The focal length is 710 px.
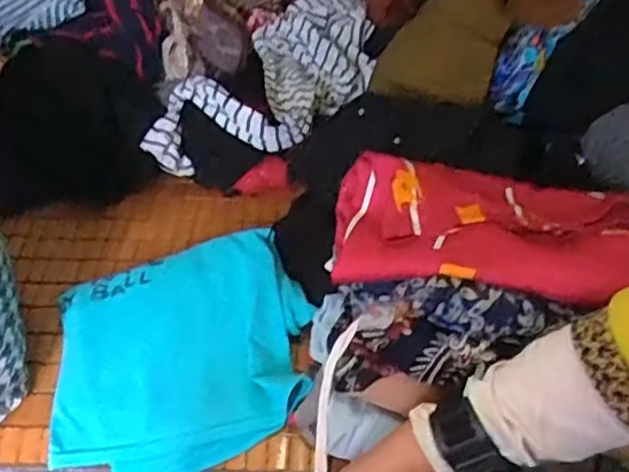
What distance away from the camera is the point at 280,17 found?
1.044 meters

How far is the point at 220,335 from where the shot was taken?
2.290 feet

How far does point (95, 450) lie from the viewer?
2.112 ft

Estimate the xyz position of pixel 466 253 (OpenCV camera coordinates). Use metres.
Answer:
(0.121, 0.014, 0.564)

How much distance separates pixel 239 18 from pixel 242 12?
1.29 inches

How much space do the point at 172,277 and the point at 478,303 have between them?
32.7 centimetres

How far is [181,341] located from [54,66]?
45.0 cm

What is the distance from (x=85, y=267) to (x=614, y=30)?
700mm

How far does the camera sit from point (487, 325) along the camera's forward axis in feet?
1.820

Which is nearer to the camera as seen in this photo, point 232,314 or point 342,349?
point 342,349

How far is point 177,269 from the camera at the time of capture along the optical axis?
2.404ft

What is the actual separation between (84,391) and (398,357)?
306mm

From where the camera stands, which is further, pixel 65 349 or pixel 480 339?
pixel 65 349

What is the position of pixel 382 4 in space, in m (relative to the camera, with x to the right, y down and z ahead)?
(0.101, -0.339, 1.065)

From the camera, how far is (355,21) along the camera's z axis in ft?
3.466

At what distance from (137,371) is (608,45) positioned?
68.5 cm

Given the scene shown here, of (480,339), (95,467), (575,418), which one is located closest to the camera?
(575,418)

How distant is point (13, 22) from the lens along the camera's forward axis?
0.965 meters

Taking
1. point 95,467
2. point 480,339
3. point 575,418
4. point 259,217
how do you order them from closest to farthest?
1. point 575,418
2. point 480,339
3. point 95,467
4. point 259,217

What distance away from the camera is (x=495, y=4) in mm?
1211

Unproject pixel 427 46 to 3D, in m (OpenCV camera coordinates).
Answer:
(0.132, -0.220, 0.842)

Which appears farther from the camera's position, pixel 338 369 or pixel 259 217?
pixel 259 217

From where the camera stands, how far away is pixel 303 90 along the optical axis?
0.947 meters
